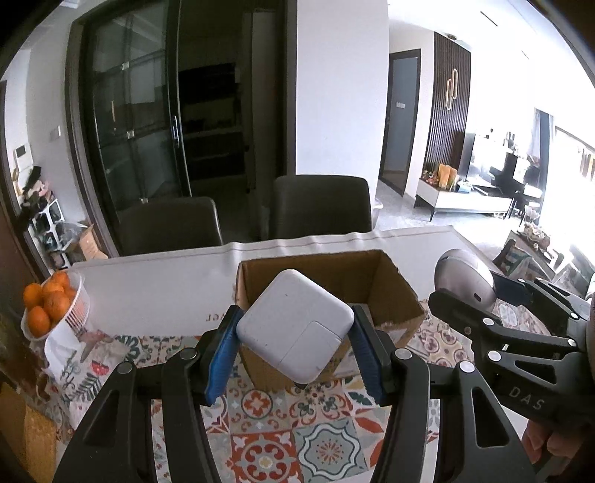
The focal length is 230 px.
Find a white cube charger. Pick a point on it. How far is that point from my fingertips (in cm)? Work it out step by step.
Where the fingertips would meet: at (294, 312), depth ≈ 13.1 cm
White cube charger: at (296, 324), depth ≈ 9.7 cm
Ahead = object depth - fingertip depth = 9.7 - 13.1 = -3.4 cm
Right of the fingertips ≈ 0.1 cm
Down from the fingertips ≈ -0.3 cm
Total distance = √(ahead² + right² + down²) = √((-3.4)² + 0.1² + (-0.3)²) = 3.4 cm
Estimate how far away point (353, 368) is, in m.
0.302
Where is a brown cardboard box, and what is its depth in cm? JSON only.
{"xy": [358, 277], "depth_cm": 38.9}
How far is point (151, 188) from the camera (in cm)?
133.9
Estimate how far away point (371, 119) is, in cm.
123.1
